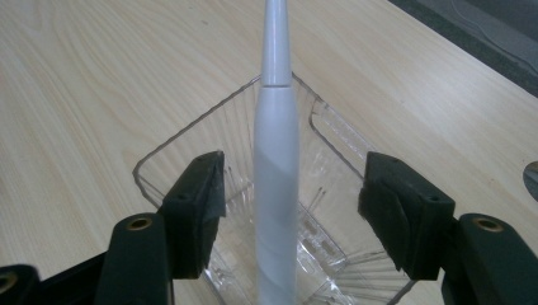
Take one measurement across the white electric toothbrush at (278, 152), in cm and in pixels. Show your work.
Actual size ≈ 2.0 cm
Opposite edges: (254, 152), (298, 152)
Apparent size = 298 - 254 = 44 px
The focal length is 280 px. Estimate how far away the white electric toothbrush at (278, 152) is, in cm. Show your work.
Distance from the camera = focal length * actual size / apparent size = 280 * 2.0 / 44 = 12.7 cm
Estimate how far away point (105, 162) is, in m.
0.238
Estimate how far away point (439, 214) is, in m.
0.070
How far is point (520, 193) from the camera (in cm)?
23.2
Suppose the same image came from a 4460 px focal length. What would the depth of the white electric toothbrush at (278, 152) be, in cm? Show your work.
Distance from the camera = focal length * actual size / apparent size = 4460 * 2.0 / 44 = 202.7 cm
